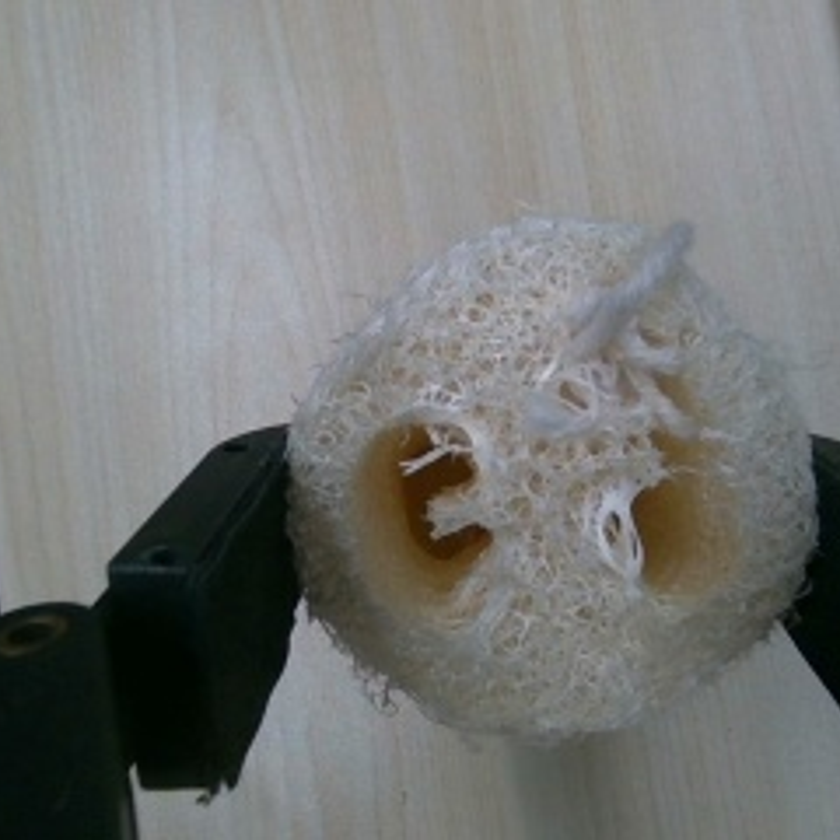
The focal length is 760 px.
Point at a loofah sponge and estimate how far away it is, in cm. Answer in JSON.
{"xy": [551, 526], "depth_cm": 7.4}
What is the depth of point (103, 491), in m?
0.173
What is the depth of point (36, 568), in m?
0.172
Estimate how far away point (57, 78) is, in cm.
18.0
